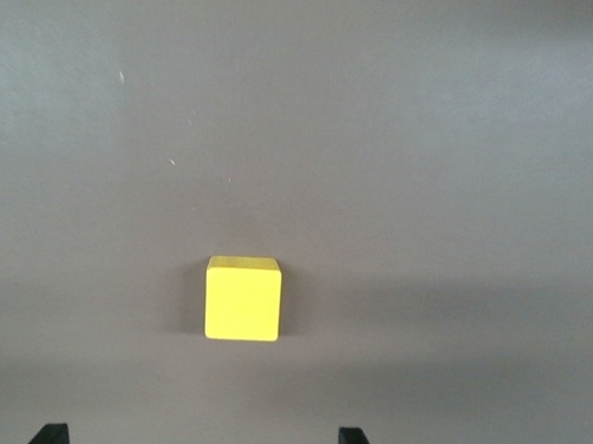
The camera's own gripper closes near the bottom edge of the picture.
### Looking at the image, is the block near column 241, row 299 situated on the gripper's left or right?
right

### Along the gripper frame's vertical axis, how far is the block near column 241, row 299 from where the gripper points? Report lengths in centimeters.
up by 2.6 cm

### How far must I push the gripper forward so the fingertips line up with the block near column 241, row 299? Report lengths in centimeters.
about 14.2 cm

